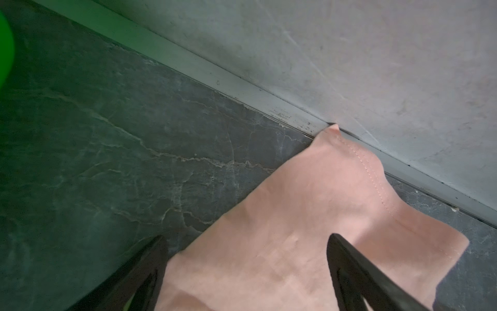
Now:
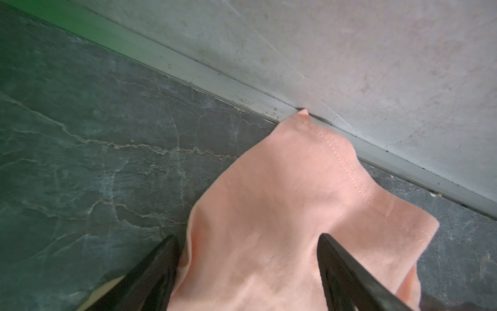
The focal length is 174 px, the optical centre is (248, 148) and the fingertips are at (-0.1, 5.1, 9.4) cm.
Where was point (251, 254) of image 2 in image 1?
[289, 255]
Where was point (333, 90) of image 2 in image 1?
[368, 110]
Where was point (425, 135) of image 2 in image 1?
[451, 154]
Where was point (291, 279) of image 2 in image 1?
[324, 282]
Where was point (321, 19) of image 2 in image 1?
[373, 53]
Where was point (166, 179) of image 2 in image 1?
[223, 190]
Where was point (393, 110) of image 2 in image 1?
[424, 130]
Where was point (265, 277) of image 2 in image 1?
[301, 278]
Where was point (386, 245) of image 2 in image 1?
[414, 259]
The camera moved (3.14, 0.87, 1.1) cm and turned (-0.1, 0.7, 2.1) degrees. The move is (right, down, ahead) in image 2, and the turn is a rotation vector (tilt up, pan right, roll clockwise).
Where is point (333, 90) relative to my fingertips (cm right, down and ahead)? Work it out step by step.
In image 1: (368, 110)
Lens distortion: small
Corrected for the turn = (368, 110) rotated by (0.1, -0.7, -2.1) degrees = (363, 106)
Disparity in x = 363 - 333 = 30 px
Pixels from centre = 363 - 248 = 115 px
Depth = (focal length × move right - pixels from centre × move ahead) / disparity = (174 × 3.14 - 115 × 1.1) / 30 = (546.36 - 126.5) / 30 = 419.86 / 30 = 14.0 cm
Right of the camera ≈ 6.8 cm
Down from the camera ≈ -4.4 cm
From the fingertips = (right, down, depth) - fingertips = (6.8, -4.4, 14.0) - (-0.1, 5.1, 9.4) = (6.9, -9.5, 4.6) cm
Between the fingers? no
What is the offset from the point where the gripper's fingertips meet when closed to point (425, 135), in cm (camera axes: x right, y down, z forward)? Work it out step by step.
In image 1: (451, 154)
Lens distortion: small
Corrected for the turn = (451, 154) rotated by (0.1, -0.7, -2.1) degrees = (446, 146)
Disparity in x = 446 - 425 = 21 px
Pixels from centre = 446 - 248 = 198 px
Depth = (focal length × move right - pixels from centre × move ahead) / disparity = (174 × 3.14 - 198 × 1.1) / 21 = (546.36 - 217.8) / 21 = 328.56 / 21 = 15.6 cm
Right of the camera ≈ 15.9 cm
Down from the camera ≈ -1.0 cm
From the fingertips = (right, down, depth) - fingertips = (15.9, -1.0, 15.6) - (-0.1, 5.1, 9.4) = (16.0, -6.1, 6.2) cm
Between the fingers? no
